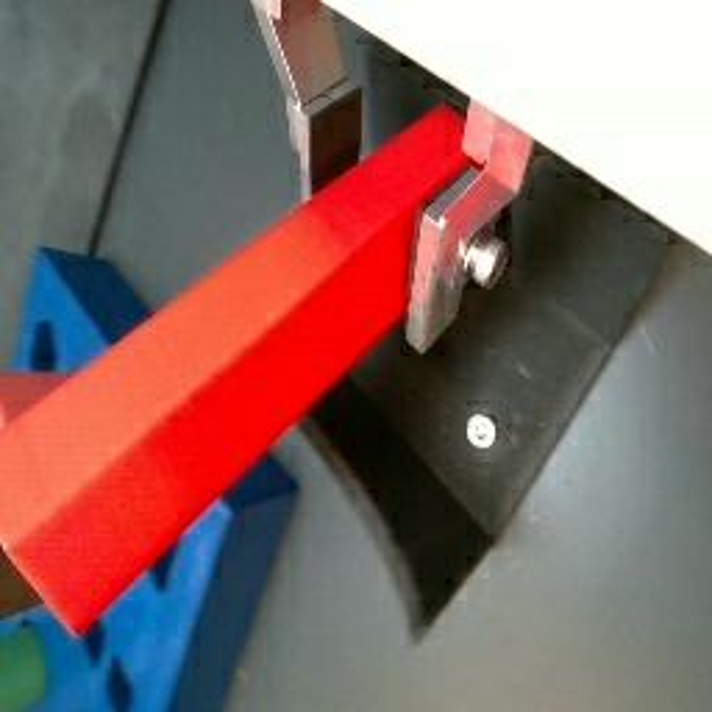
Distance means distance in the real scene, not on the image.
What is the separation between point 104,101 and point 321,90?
0.837 ft

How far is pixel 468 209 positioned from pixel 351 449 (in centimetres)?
7.6

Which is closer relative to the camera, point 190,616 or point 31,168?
point 190,616

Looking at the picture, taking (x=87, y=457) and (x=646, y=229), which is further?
(x=646, y=229)

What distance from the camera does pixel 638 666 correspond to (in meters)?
0.15

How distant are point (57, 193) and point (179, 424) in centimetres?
30.8

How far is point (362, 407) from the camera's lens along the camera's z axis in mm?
192

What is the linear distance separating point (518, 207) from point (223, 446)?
11.6cm

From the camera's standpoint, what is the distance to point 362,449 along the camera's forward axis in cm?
16.5

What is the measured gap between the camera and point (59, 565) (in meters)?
0.09

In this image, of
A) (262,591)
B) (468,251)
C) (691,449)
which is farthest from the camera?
(262,591)

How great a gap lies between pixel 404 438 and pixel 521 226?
0.08 metres

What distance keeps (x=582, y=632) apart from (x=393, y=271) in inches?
4.87

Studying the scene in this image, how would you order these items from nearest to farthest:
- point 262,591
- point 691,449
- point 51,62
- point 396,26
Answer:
point 396,26, point 691,449, point 262,591, point 51,62

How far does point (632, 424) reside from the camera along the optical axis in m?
0.15

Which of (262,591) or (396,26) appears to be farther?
(262,591)

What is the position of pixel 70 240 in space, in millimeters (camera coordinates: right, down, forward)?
(-218, -70, 340)

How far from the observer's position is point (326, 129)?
0.14 metres

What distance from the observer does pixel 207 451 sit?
109 mm

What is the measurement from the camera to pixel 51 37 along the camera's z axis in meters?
0.29

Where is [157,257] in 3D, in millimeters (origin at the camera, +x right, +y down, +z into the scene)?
(-135, -54, 307)

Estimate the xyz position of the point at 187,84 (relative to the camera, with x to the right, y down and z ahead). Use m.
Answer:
(-0.108, -0.139, 0.292)

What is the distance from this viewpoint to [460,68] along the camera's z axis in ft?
0.26
